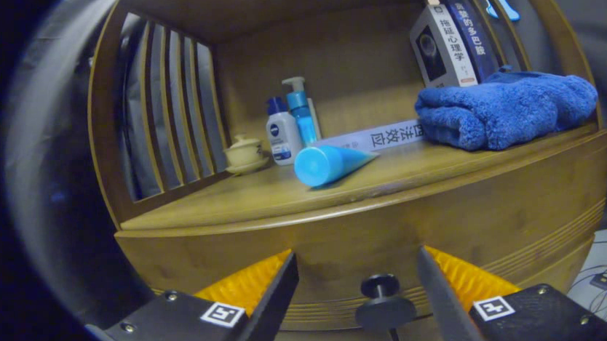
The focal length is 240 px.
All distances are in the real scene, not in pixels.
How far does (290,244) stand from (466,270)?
10.5 cm

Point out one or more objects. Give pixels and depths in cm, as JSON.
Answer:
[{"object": "seemingly closed drawer", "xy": [351, 249], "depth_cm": 13.9}]

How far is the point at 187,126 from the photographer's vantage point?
0.384m

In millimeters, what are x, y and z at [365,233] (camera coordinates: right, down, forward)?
(35, 44, 135)

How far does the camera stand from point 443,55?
0.941ft

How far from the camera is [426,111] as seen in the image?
0.239 metres

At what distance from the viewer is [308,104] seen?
17.28 inches

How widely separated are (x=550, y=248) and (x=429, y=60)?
0.403 metres

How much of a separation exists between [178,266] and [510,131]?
292 mm

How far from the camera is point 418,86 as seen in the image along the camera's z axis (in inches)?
17.03

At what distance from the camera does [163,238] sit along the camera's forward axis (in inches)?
6.72

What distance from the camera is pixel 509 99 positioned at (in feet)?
0.386

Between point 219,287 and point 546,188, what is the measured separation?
0.724ft

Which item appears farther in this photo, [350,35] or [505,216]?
[350,35]

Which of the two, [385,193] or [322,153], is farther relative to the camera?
[322,153]

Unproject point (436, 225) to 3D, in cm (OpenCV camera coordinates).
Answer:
(7.9, 4.0, 12.6)

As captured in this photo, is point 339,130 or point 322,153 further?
point 339,130

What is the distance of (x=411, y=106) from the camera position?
444mm
